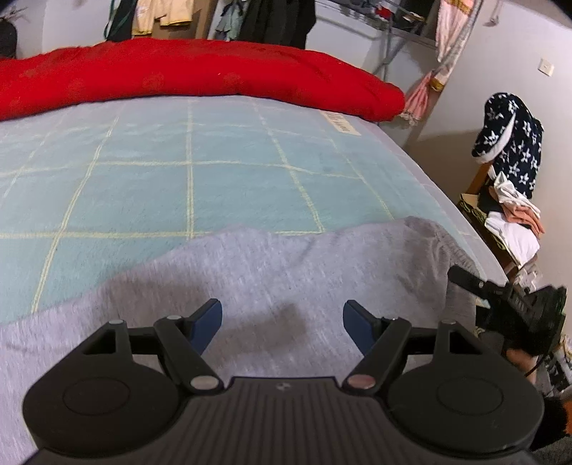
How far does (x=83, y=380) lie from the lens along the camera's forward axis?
0.050 meters

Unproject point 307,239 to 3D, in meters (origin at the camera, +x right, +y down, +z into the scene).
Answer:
(0.026, -0.002, 0.283)

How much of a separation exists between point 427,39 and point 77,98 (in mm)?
2309

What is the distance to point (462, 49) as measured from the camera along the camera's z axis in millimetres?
1102

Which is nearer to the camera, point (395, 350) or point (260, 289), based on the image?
point (395, 350)

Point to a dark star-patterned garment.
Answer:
(508,143)

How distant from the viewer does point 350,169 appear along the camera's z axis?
0.479m

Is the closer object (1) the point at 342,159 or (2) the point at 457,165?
(1) the point at 342,159

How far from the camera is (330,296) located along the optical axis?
24.3 centimetres

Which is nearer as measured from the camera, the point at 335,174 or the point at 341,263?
the point at 341,263

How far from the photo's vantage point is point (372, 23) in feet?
5.952

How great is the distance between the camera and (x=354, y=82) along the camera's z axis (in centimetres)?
69.1

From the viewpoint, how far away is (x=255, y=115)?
533 mm

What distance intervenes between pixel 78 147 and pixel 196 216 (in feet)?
0.888

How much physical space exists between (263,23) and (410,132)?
4.316ft

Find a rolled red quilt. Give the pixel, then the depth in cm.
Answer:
(179, 72), 48.8 cm

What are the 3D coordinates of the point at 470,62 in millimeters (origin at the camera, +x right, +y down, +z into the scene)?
(1212, -1159, 1089)

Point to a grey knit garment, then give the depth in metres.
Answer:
[286, 265], 0.250 metres

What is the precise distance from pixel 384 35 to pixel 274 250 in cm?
270.7

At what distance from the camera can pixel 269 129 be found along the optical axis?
1.634ft
